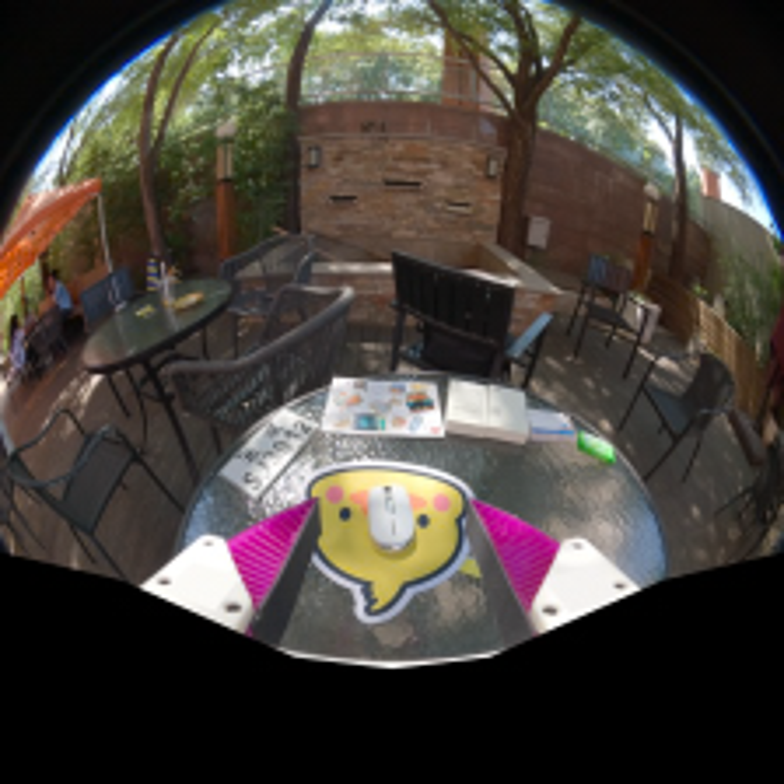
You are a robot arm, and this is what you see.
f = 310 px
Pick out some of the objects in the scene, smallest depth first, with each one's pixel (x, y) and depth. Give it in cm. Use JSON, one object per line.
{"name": "yellow bird mouse pad", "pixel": [390, 533], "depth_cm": 34.1}
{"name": "white computer mouse", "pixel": [390, 512], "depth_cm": 36.1}
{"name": "round glass table", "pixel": [568, 495], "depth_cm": 41.6}
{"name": "blue white booklet", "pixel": [544, 425], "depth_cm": 52.6}
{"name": "open white book", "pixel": [481, 411], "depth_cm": 53.1}
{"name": "colorful printed paper", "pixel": [355, 404], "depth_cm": 56.5}
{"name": "black metal chair", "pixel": [463, 320], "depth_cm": 101.3}
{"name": "black metal chair", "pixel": [607, 285], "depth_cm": 211.9}

